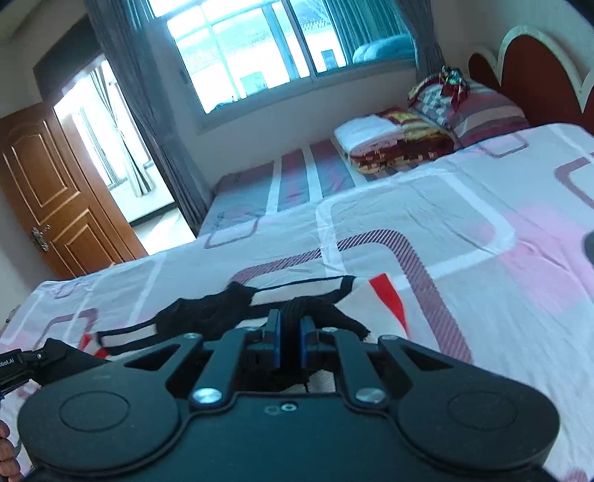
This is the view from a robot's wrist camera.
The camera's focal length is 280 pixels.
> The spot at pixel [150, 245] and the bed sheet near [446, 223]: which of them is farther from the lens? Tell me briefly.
The spot at pixel [150, 245], I'd say.
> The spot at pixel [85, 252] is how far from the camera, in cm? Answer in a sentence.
It's 171 centimeters away.
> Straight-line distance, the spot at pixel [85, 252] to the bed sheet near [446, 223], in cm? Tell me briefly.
Approximately 229 centimeters.
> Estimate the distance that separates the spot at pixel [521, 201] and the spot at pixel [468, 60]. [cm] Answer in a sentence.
My estimate is 188 centimeters.
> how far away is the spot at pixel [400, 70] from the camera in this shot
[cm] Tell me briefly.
About 149 centimeters from the camera.
